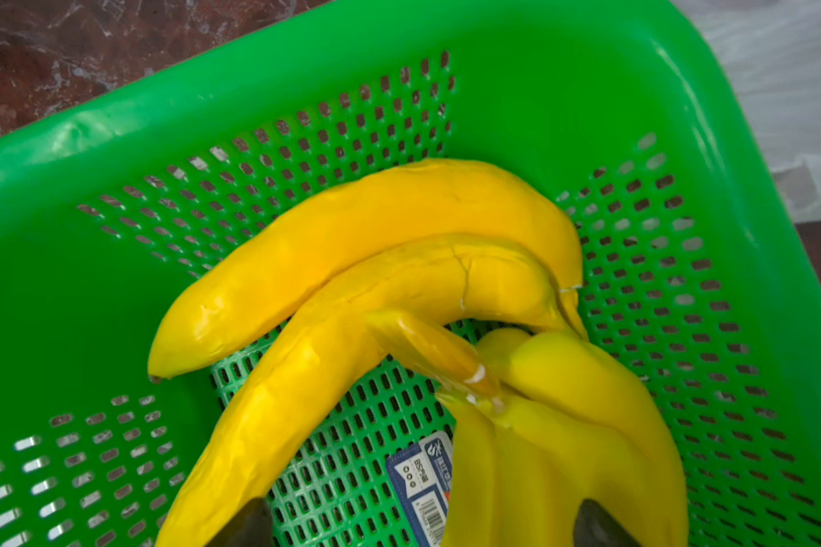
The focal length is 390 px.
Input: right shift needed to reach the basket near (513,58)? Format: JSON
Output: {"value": true}
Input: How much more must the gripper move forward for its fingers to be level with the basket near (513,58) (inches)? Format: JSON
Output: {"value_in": 3.4}
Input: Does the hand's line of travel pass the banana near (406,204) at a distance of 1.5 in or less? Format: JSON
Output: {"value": false}
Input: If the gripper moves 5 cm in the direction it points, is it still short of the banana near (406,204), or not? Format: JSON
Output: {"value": true}
